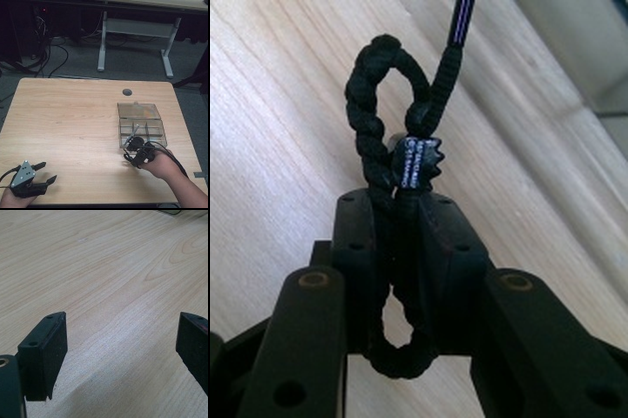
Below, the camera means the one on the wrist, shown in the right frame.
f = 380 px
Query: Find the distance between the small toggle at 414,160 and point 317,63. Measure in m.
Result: They're about 0.05 metres apart.
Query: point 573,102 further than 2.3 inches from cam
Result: yes
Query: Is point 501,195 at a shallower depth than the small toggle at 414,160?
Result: no
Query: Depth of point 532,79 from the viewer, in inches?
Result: I'd estimate 5 inches.
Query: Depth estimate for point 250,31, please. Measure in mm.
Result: It's roughly 110 millimetres from the lens.
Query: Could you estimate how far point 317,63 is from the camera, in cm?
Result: It's roughly 11 centimetres from the lens.
